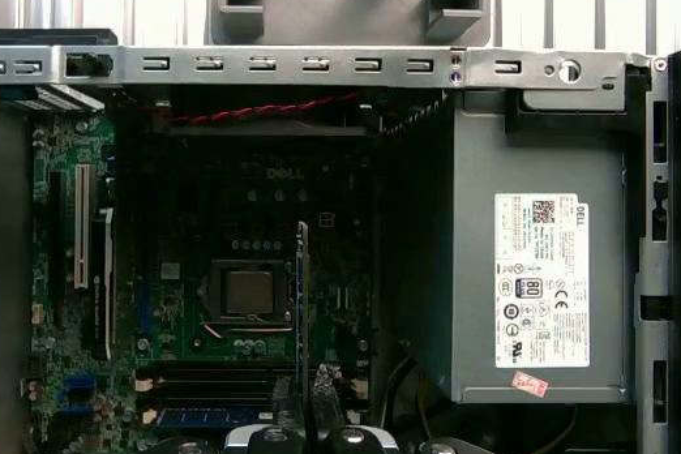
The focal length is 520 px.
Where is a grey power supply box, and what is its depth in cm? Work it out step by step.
Position in the image: (534, 256)
Edge pixels: (507, 133), (507, 401)
Size in the image = 401 - 133 = 268 px
True size ≈ 11.9 cm
Depth = focal length * true size / size in the image = 520 * 11.9 / 268 = 23.1 cm
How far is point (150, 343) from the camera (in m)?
0.37
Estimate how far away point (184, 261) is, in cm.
36.9
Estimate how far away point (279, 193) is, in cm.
36.4
